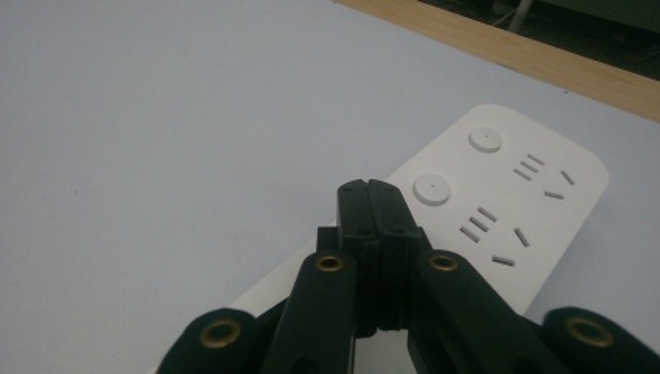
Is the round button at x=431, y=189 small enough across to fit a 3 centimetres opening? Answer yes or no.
Yes.
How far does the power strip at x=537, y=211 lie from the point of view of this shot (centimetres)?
Roughly 13.3 centimetres.
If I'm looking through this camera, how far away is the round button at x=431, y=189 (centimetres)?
Roughly 13.4 centimetres.
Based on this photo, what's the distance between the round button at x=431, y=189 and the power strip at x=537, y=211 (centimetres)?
Roughly 4.3 centimetres.
